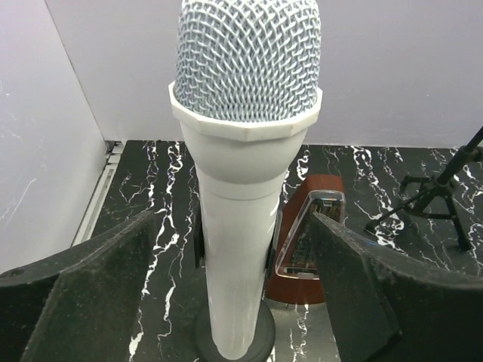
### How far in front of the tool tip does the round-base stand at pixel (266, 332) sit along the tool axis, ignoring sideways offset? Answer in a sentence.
The fingertips would draw level with the round-base stand at pixel (266, 332) after a forward move of 1.6 centimetres.

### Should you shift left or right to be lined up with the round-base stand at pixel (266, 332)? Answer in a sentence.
In this image, the round-base stand at pixel (266, 332) sits on the gripper's right.

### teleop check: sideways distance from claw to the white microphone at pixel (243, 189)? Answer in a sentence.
Compared with the fingertips, the white microphone at pixel (243, 189) sits off to the side by 0.4 centimetres right.

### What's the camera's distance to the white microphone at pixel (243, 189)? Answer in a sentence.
The distance between the lens and the white microphone at pixel (243, 189) is 10.1 centimetres.

